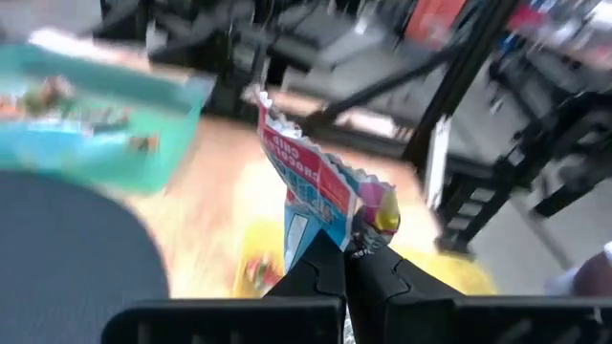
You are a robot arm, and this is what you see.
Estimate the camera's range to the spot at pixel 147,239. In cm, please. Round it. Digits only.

32

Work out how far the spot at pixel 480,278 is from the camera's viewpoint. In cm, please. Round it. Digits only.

32

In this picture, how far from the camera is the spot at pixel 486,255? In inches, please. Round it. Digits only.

70

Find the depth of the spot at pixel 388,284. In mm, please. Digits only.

63

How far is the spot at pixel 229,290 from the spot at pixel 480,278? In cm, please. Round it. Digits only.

26

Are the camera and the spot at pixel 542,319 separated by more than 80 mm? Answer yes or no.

No

